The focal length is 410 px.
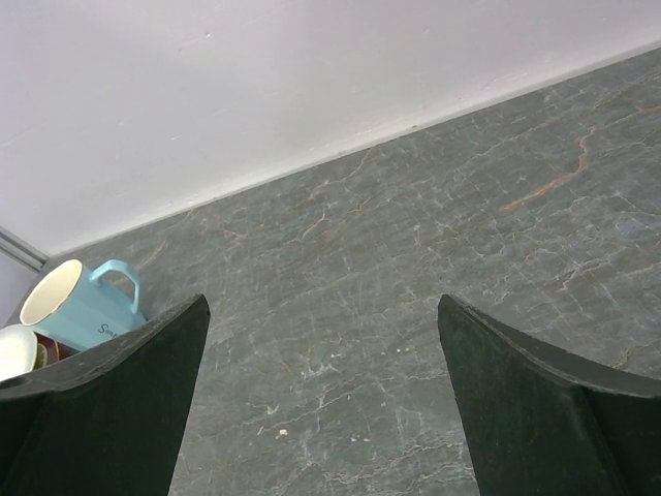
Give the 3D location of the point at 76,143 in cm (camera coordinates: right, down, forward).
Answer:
(-38.1, -16.0, 60.6)

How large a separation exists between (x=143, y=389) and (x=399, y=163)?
1.399ft

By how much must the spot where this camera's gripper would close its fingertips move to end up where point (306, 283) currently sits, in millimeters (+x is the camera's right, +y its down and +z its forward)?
(-22, 16, 278)

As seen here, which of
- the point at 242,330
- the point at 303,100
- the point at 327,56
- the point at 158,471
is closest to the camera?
the point at 158,471

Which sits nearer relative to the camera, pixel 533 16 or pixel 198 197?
pixel 533 16

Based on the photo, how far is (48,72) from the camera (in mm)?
524

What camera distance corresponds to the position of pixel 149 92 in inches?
21.01

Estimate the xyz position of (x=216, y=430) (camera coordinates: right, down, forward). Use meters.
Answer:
(-0.102, 0.164, 0.363)

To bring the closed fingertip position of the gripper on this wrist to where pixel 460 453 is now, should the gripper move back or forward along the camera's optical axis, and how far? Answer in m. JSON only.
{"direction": "forward", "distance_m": 0.117}

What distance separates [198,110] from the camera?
0.55 metres

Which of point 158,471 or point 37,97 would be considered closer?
point 158,471

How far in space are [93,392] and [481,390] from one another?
9.3 cm

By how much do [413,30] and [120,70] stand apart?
369 mm

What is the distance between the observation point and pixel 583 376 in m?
0.07

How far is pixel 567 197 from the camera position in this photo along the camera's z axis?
349 mm

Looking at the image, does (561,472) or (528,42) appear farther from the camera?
(528,42)

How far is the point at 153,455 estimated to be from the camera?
102 mm

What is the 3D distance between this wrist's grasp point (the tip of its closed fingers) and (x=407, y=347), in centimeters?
20.2

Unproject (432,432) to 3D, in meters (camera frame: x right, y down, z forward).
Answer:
(0.073, 0.129, 0.282)

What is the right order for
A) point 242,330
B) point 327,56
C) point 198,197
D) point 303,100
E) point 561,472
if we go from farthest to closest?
1. point 198,197
2. point 303,100
3. point 327,56
4. point 242,330
5. point 561,472

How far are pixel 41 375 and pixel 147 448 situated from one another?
33 mm

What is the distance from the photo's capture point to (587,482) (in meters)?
0.07

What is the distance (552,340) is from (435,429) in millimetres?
104

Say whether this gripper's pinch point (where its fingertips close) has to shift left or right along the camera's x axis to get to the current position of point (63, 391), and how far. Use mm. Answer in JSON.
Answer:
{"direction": "left", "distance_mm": 44}

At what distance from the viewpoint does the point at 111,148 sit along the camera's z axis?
1.993 ft

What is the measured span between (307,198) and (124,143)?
0.996ft

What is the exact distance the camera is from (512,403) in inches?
3.58
